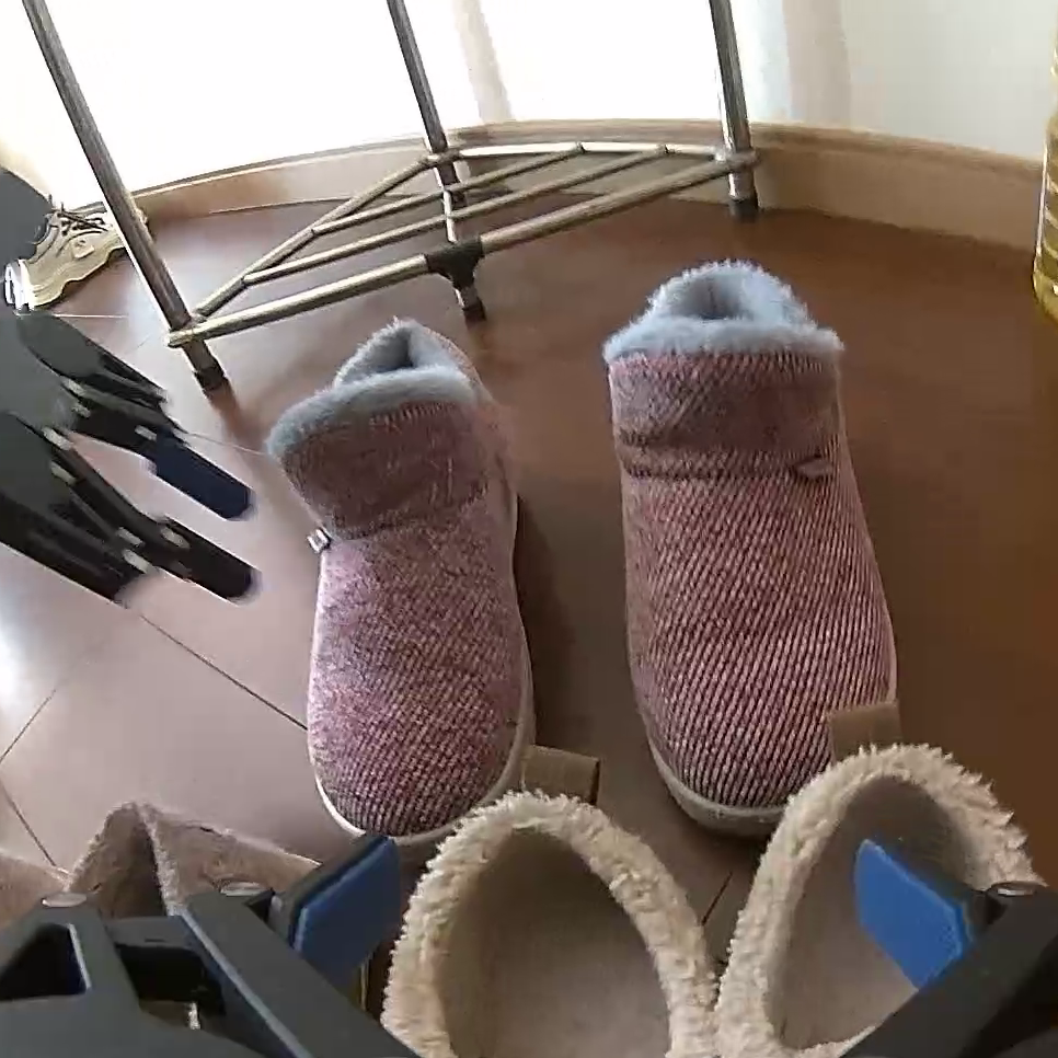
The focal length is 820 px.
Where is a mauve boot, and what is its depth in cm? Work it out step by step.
Location: (759, 622)
Edges: (626, 568), (866, 525)
Span in the image = sqrt((866 - 626)^2 + (568 - 525)^2) = 244 px
Actual span ≈ 8.1 cm
Distance = focal length * actual span / span in the image = 820 * 8.1 / 244 = 27.2 cm
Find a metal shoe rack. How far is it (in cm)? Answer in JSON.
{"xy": [473, 182], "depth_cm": 61.2}
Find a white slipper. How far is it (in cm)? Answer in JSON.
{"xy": [771, 984], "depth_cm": 16.0}
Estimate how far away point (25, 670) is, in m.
0.410
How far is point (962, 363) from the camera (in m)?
0.417
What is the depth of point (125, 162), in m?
1.049
